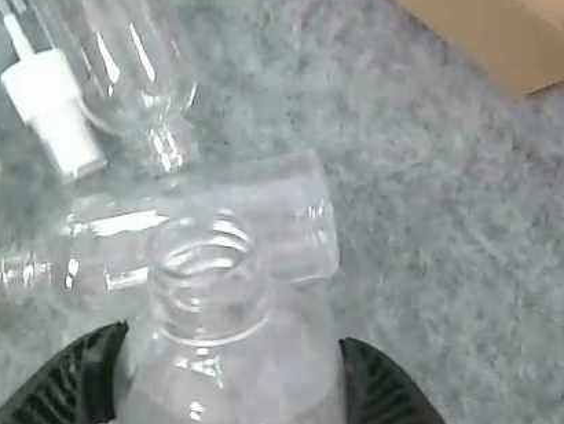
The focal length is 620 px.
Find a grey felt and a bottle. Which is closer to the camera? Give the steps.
Grey felt: pixel (495, 215), depth: about 23.2 cm
Bottle: pixel (230, 382), depth: about 11.8 cm
Compare the depths: 11.8 < 23.2
Closer: bottle
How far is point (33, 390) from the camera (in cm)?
11.1
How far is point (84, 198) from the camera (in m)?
0.23
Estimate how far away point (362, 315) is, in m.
0.23
